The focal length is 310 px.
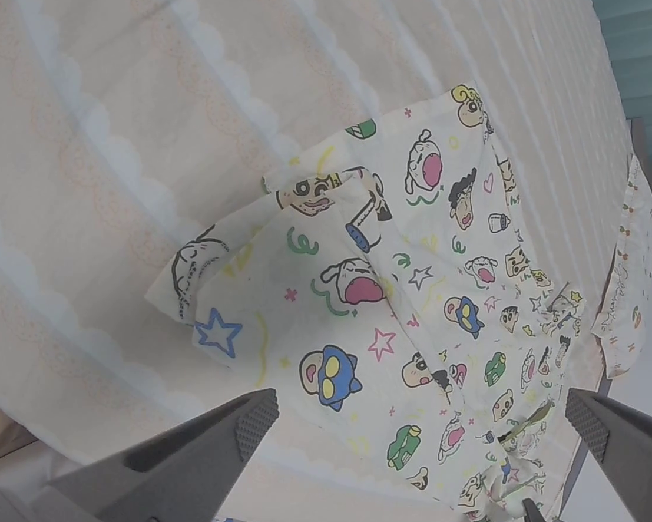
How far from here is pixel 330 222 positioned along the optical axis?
19.3 centimetres

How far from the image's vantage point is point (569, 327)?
43.2cm

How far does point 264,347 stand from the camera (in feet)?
0.584

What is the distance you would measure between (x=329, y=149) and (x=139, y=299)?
13.7cm

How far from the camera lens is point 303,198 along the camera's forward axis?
186 mm

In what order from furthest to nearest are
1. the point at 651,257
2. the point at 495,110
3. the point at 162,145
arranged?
the point at 651,257 → the point at 495,110 → the point at 162,145

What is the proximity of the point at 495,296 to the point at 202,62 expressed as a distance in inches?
13.12

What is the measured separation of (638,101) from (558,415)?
59.27 inches

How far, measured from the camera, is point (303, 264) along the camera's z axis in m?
0.186

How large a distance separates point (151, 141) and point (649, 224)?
1.222m

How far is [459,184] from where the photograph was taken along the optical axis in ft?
0.794

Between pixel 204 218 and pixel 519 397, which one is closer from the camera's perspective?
pixel 204 218

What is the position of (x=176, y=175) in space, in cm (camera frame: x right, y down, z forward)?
(-8.3, -4.5, 16.4)

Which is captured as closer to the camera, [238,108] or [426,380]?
[238,108]

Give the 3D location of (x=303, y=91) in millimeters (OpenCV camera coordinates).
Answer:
(-20, -111, 190)

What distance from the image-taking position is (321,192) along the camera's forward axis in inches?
7.45

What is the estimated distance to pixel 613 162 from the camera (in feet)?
1.960

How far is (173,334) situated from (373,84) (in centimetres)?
21.4

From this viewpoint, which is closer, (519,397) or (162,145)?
(162,145)

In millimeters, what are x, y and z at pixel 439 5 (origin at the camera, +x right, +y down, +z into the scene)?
(96, -261, 234)

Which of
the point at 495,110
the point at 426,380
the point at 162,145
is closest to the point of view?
the point at 162,145

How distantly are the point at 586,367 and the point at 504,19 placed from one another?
809 mm

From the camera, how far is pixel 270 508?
20.3 centimetres
